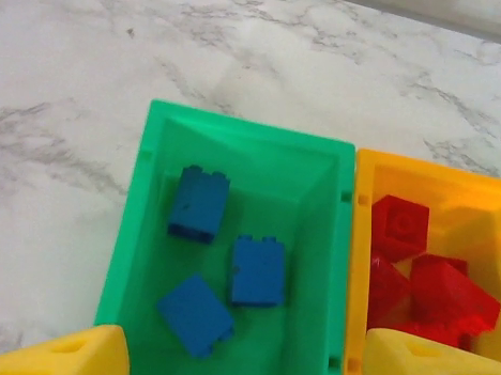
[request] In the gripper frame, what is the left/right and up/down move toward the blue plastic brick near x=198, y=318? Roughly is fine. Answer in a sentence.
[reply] You'd move 3 centimeters to the left and 10 centimeters down.
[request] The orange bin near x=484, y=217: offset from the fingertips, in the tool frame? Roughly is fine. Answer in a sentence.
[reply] Measured from the fingertips in the end effector's frame, the orange bin near x=484, y=217 lies 16 centimeters to the right, 6 centimeters down and 18 centimeters forward.
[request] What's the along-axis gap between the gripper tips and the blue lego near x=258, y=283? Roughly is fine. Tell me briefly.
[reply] Something like 13 centimeters.
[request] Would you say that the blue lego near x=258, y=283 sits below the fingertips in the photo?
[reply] No.
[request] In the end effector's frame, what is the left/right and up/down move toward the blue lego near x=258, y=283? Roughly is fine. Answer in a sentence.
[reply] Aligning the claw with the blue lego near x=258, y=283 in the end effector's frame takes 1 centimeter to the right and 9 centimeters down.
